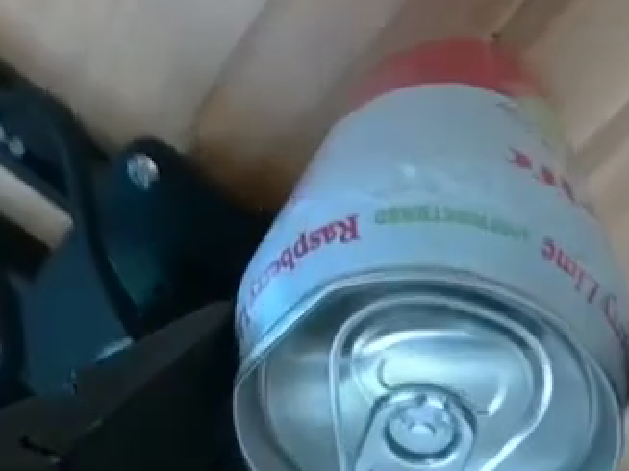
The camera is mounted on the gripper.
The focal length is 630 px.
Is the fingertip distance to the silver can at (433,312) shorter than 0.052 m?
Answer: yep
